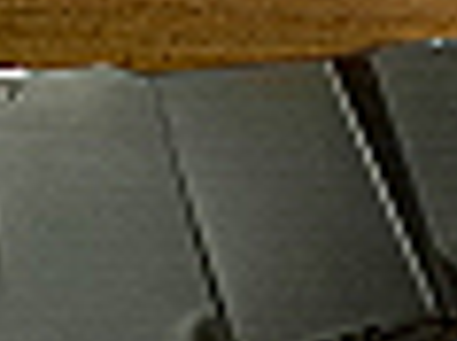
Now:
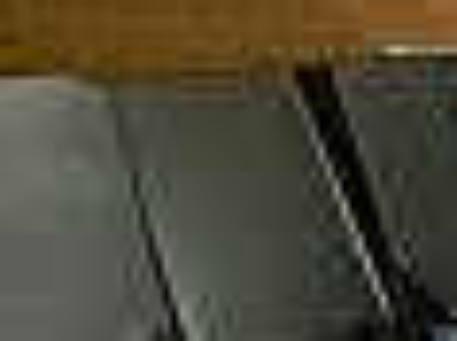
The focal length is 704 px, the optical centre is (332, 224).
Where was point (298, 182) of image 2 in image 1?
[337, 167]
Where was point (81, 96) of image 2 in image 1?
[128, 88]
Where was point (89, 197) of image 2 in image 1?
[135, 187]
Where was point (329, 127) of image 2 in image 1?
[367, 113]
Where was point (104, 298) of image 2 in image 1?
[151, 286]
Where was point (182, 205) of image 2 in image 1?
[224, 195]
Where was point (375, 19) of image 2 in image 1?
[412, 10]
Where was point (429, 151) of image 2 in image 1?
out of view
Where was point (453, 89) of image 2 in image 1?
out of view
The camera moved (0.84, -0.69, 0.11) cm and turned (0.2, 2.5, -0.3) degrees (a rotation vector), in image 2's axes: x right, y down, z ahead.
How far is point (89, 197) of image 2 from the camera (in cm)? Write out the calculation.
In image 1: (135, 187)
Lens distortion: small
With the camera's turn undone = (135, 187) rotated by (-0.2, -2.5, 0.3) degrees = (102, 188)
Disparity in x = 102 - 89 = 13 px
Pixels from centre = 102 - 332 = -230 px
Depth = (focal length * move right - pixels from centre * move ahead) / disparity = (704 * 0.84 - (-230) * 0.11) / 13 = (591.36 - (-25.3)) / 13 = 616.66 / 13 = 47.4 cm
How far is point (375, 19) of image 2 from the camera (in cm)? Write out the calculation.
In image 1: (412, 10)
Lens distortion: small
With the camera's turn undone = (412, 10) rotated by (-0.2, -2.5, 0.3) degrees = (382, 14)
Disparity in x = 382 - 375 = 7 px, too small to triangulate
Depth by eye: about 80.7 cm
